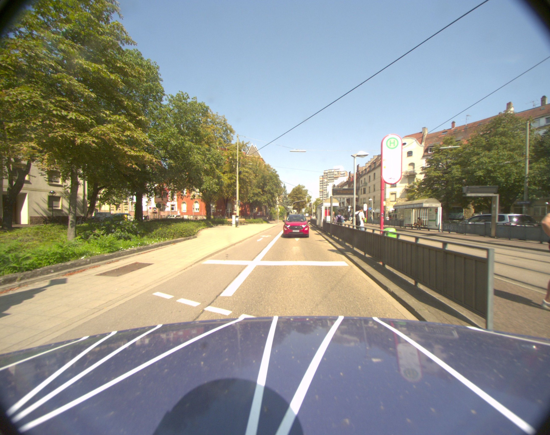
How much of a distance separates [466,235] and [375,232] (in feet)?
28.6

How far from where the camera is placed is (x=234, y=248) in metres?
9.85

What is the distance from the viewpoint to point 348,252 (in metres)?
8.76

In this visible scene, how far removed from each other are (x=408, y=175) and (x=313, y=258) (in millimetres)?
49197

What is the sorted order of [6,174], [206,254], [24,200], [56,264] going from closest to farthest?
[56,264], [206,254], [6,174], [24,200]

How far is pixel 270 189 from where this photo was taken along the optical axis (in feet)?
106

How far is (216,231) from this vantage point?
16.1m

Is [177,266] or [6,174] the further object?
[6,174]

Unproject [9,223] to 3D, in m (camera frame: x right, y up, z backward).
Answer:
(-23.00, -0.33, -16.64)

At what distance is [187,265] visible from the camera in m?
6.38

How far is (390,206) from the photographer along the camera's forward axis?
158 ft

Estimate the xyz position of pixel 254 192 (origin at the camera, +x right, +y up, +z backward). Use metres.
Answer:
(-3.68, 4.53, -32.52)

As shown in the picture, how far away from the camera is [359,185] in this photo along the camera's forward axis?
70221 mm

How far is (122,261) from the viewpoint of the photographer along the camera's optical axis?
21.1 feet

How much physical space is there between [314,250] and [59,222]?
28.1 m

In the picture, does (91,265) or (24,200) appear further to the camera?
(24,200)

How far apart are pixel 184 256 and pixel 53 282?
3457 millimetres

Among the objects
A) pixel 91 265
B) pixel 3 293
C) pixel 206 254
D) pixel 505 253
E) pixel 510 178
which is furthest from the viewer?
pixel 510 178

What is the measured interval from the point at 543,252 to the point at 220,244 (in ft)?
33.3

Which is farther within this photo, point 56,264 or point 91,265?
point 91,265

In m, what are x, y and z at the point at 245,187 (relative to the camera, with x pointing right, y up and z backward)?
(-4.18, 4.27, -26.06)

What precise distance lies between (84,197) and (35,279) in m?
30.3

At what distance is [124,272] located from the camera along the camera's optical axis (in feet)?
18.5
